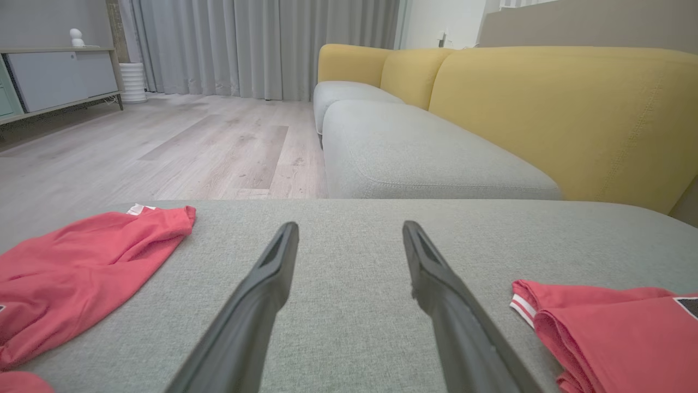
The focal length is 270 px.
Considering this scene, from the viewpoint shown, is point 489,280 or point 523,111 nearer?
point 489,280

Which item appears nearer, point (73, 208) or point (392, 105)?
point (73, 208)

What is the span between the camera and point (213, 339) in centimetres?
5.8

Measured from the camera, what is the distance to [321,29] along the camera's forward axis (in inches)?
121.10

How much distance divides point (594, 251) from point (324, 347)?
1.147 ft

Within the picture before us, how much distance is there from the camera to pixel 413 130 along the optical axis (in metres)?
0.873

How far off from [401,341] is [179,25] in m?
3.922

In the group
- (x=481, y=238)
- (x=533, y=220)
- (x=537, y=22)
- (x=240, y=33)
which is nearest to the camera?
(x=481, y=238)

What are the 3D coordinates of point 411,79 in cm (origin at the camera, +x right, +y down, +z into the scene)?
(42.7, -87.6, 180.7)

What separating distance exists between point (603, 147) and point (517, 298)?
25.49 inches

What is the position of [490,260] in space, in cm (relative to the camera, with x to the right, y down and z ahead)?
(15.3, 5.6, 28.7)

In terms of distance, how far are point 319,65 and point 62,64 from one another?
1901 mm

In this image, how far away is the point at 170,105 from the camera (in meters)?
2.564

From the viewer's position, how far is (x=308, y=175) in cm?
139.6

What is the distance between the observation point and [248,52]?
307.9 centimetres

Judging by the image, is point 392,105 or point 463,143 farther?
point 392,105

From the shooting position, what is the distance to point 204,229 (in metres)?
0.311

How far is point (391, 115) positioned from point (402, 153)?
1.539 feet

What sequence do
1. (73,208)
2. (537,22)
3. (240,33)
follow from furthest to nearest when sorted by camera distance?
(240,33)
(537,22)
(73,208)

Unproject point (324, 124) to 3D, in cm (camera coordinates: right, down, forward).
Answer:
(-12.8, -44.7, 142.4)

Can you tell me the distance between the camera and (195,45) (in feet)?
9.774

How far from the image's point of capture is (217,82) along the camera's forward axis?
3188 millimetres

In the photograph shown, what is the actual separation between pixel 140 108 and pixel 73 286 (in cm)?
289.8
